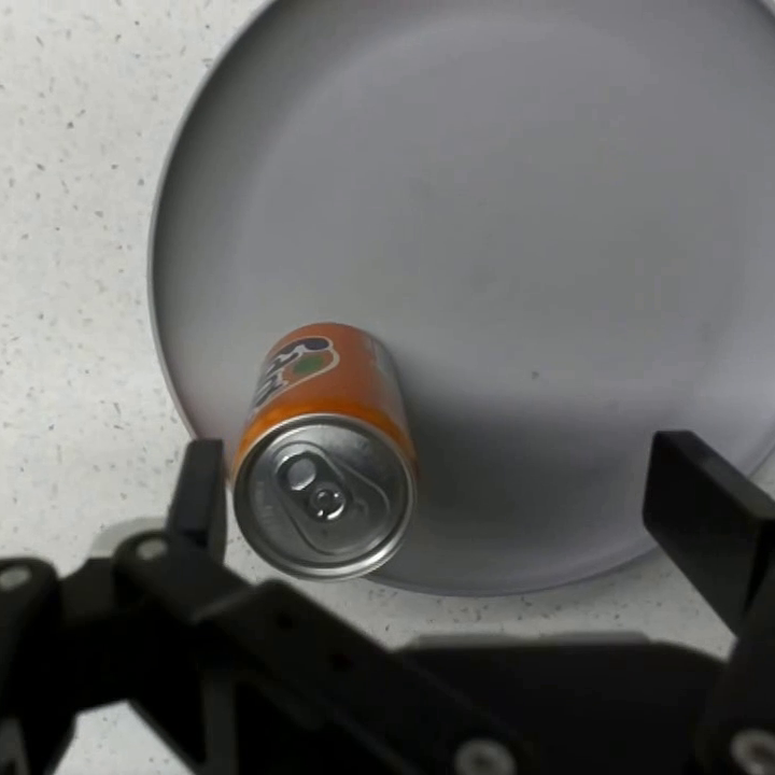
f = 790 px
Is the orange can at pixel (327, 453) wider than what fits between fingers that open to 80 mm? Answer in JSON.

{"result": false}

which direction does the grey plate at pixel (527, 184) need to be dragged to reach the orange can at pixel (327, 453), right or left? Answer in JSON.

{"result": "left"}

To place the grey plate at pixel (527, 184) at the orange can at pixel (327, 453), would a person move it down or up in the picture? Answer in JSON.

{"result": "down"}

